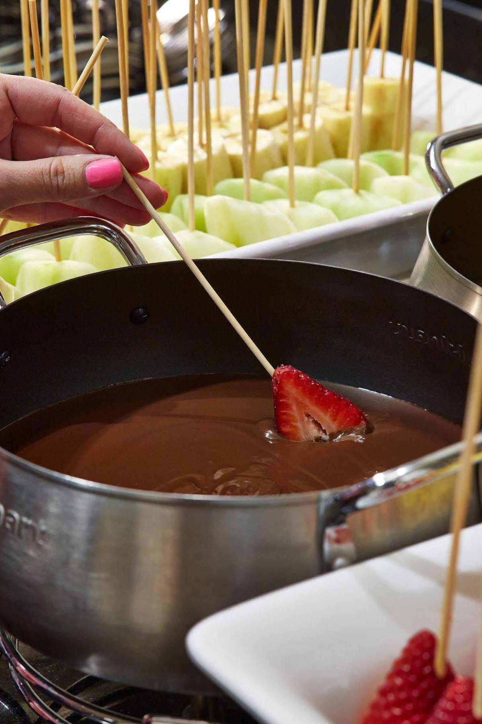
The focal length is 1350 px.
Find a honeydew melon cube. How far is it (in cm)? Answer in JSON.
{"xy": [244, 221], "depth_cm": 79.1}
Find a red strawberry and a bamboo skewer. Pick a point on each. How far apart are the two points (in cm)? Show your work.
Red strawberry: pixel (311, 408), depth: about 56.0 cm
Bamboo skewer: pixel (198, 272), depth: about 56.0 cm
Difference in the image plane: about 7.3 cm
Depth difference = 56.0 - 56.0 = 0.0 cm
Straight-line distance = sqrt(difference in the image plane^2 + depth difference^2) = sqrt(7.3^2 + 0.0^2) = 7.3 cm
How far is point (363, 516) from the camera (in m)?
0.431
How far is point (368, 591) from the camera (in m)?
0.422
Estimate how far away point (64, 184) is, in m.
0.555
